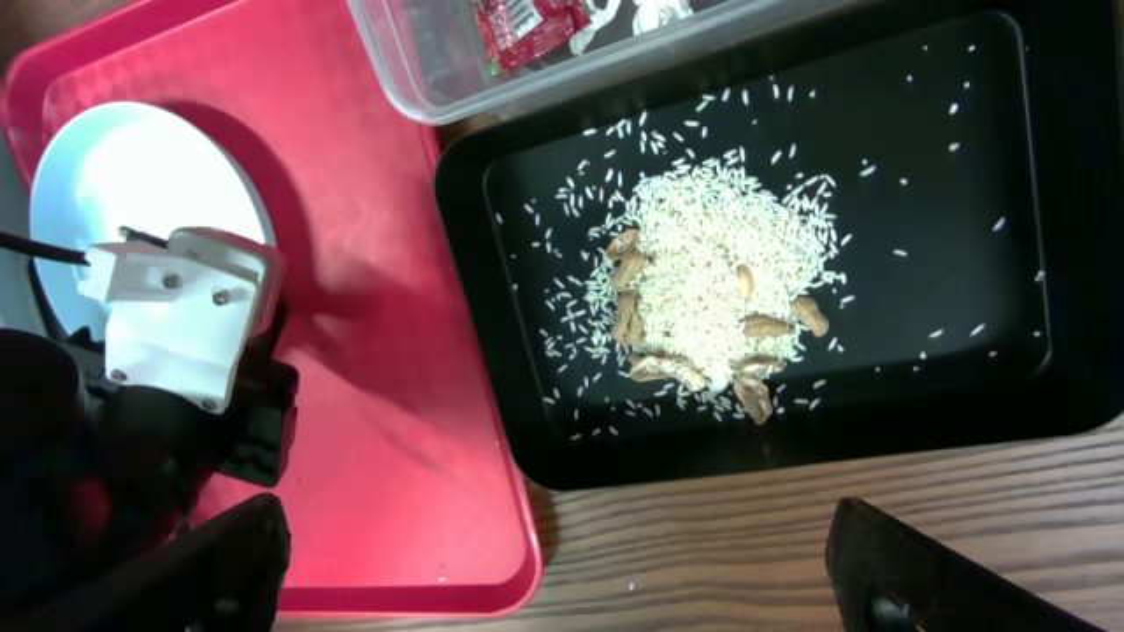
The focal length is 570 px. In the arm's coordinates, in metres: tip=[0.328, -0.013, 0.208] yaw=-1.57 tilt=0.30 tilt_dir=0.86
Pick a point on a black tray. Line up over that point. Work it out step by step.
Black tray: pixel (1031, 172)
Spot straight below the gripper: (651, 290)
Offset right in the image ≈ 0.160 m
Offset up in the image ≈ 0.060 m
Image right, in the arm's axes = (cos(yaw), sin(yaw)) = (cos(-1.57), sin(-1.57)) = (0.001, -1.000)
Image up, in the arm's axes = (-sin(yaw), cos(yaw)) = (1.000, 0.001)
Move = offset right × image right + offset up × image up = 0.160 × (0.001, -1.000) + 0.060 × (1.000, 0.001) = (0.060, -0.160) m
Goal = tip + move = (0.328, -0.013) + (0.060, -0.160) = (0.388, -0.173) m
Distance to move = √(0.060² + (-0.160)²) = 0.171 m
Lined up to begin with (within 0.02 m)? 0.171 ≥ 0.02, so no
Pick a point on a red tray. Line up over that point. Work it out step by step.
Red tray: pixel (404, 494)
Spot straight below the gripper: (651, 290)
Offset right in the image ≈ -0.156 m
Offset up in the image ≈ -0.146 m
Image right, in the arm's axes = (cos(yaw), sin(yaw)) = (cos(-1.57), sin(-1.57)) = (0.001, -1.000)
Image up, in the arm's axes = (-sin(yaw), cos(yaw)) = (1.000, 0.001)
Move = offset right × image right + offset up × image up = -0.156 × (0.001, -1.000) + (-0.146) × (1.000, 0.001) = (-0.146, 0.156) m
Goal = tip + move = (0.328, -0.013) + (-0.146, 0.156) = (0.182, 0.143) m
Distance to move = √((-0.146)² + 0.156²) = 0.214 m
Lined up to begin with (within 0.02 m)? 0.214 ≥ 0.02, so no
